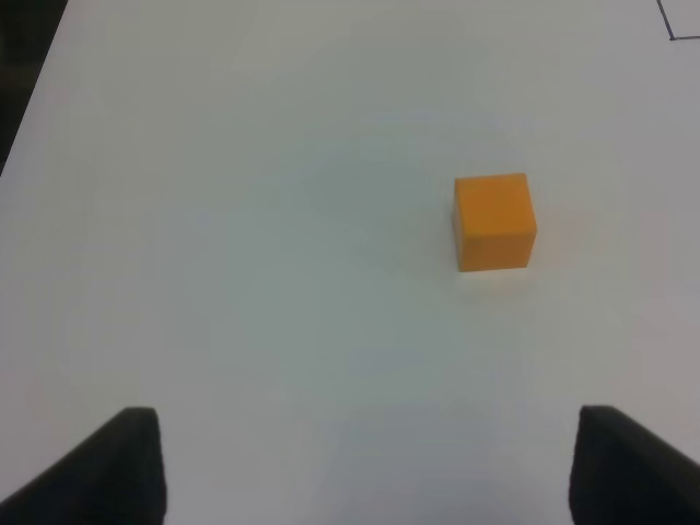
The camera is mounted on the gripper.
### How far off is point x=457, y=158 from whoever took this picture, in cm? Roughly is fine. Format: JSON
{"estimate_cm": 44}

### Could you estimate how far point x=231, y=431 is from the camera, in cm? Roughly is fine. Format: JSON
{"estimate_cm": 36}

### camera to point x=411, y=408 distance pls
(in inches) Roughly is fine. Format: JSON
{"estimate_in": 14}

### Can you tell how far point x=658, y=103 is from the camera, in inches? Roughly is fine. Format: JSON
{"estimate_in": 18}

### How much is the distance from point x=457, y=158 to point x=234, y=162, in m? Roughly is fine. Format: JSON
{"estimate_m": 0.15}

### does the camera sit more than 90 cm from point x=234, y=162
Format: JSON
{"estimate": false}

